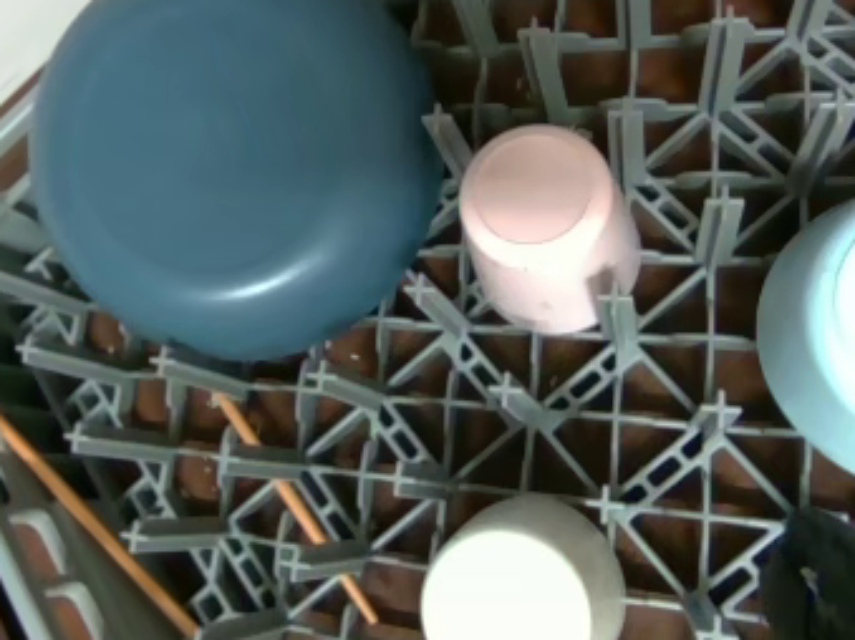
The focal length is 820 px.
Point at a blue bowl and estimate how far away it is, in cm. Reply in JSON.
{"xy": [235, 162], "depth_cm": 35.2}
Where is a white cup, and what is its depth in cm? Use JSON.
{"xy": [525, 580], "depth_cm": 27.3}
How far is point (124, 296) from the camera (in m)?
0.36
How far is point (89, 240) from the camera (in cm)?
36.2
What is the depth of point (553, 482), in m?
0.37
